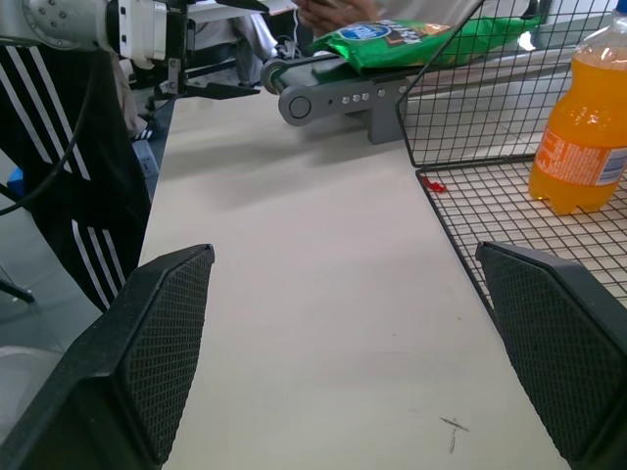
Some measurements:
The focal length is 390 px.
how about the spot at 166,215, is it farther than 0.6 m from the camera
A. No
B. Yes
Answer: A.
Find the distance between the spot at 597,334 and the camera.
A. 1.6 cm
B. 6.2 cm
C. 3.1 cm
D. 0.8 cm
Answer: B.
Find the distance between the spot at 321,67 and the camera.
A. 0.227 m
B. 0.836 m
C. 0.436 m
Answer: C.
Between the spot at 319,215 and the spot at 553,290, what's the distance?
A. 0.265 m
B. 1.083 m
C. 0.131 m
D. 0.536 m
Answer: A.
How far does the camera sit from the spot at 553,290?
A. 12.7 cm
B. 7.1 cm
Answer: B.
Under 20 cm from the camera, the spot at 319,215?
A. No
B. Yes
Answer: A.
